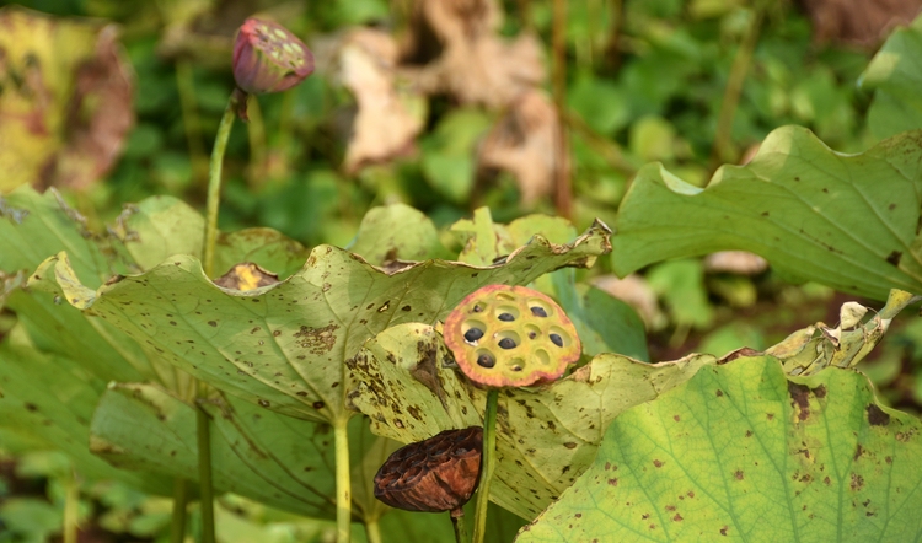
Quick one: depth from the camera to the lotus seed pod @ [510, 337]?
About 1.04 m.
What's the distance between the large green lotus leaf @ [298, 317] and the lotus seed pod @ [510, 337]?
About 0.23 m.
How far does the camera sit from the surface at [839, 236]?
About 1.42 m.
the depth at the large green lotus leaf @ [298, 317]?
About 1.20 m.
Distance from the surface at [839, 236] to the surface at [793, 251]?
About 0.05 m.
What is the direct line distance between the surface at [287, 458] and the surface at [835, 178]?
About 0.56 m.
